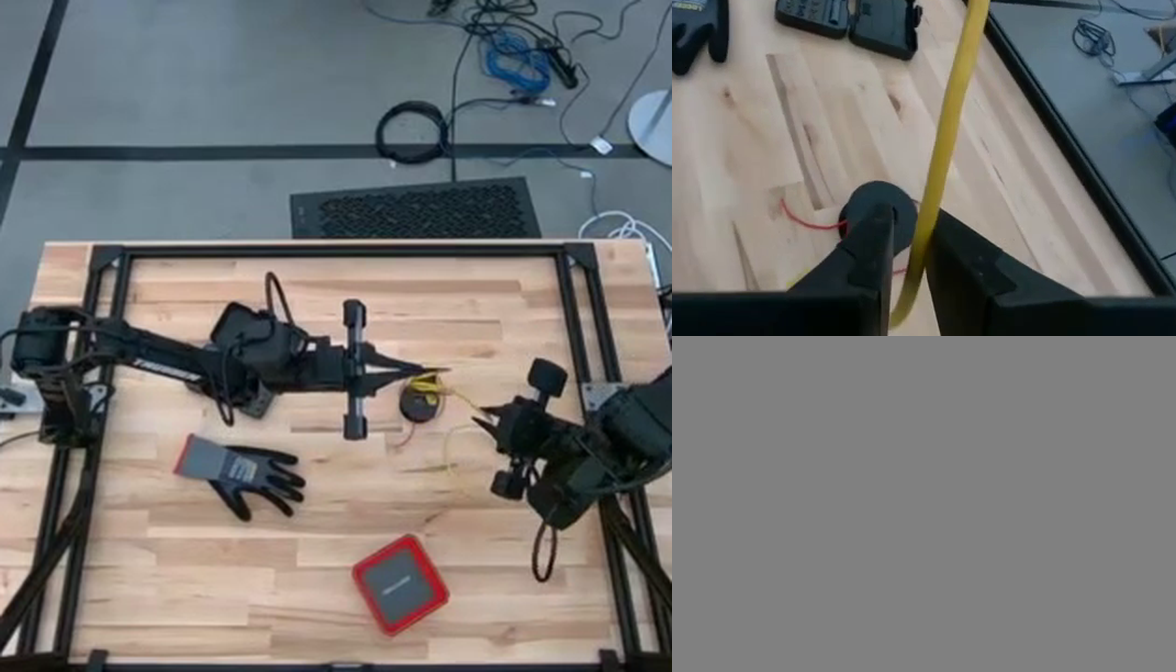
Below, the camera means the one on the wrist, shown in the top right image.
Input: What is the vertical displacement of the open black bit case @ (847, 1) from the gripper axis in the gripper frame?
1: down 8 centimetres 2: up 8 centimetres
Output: 2
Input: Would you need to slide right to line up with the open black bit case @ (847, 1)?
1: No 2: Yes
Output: 1
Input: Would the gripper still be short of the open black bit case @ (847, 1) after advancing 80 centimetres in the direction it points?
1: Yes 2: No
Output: 2
